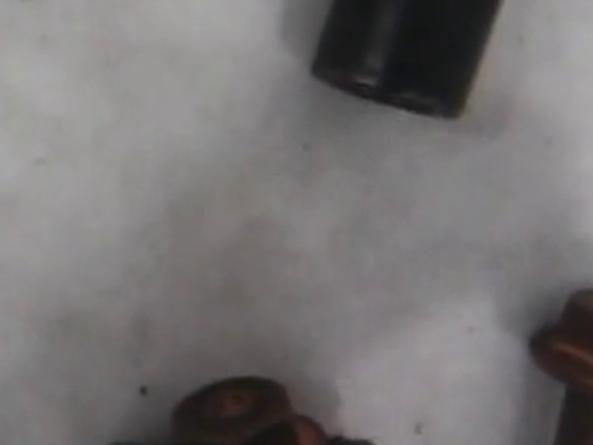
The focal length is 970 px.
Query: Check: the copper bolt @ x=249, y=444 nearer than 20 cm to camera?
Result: Yes
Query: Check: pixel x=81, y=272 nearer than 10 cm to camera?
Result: No
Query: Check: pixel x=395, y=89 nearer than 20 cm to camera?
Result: Yes
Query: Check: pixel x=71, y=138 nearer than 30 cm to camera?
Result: Yes
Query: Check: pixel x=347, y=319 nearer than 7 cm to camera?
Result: No
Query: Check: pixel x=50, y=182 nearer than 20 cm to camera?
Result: Yes
